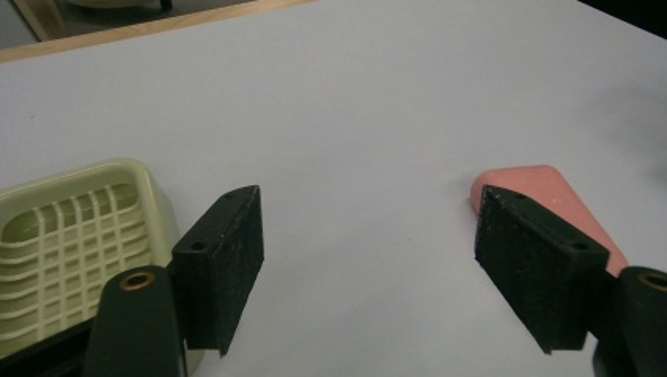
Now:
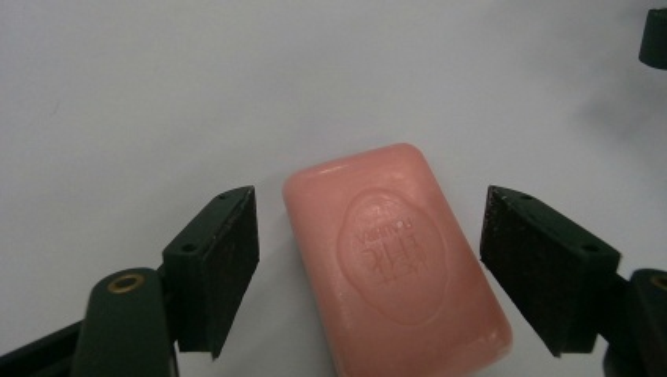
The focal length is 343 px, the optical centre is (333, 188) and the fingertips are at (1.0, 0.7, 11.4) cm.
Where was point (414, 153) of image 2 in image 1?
[554, 170]
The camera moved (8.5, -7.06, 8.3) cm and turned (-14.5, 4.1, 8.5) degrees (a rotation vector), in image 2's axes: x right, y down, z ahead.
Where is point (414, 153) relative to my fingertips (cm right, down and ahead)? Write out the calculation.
In image 1: (554, 170)
Lens distortion: small
Corrected for the turn = (554, 170) rotated by (14.5, -4.1, -8.5) degrees = (521, 51)
Shift in x = 521 - 414 = 107 px
Pixels from centre = 521 - 333 = 188 px
Depth = (focal length * move right - pixels from centre * move ahead) / shift = (343 * 8.5 - 188 * 8.3) / 107 = (2915.5 - 1560.4) / 107 = 1355.1 / 107 = 12.7 cm
Right of the camera = (x - centre x) * depth / focal length = (414 - 333) * 12.7 / 343 = 3.0 cm
Down from the camera = (y - centre y) * depth / focal length = (153 - 188) * 12.7 / 343 = -1.3 cm
From the fingertips = (right, down, depth) - fingertips = (3.0, -1.3, 12.7) - (1.0, 0.7, 11.4) = (2.0, -2.0, 1.3) cm
Between the fingers? no
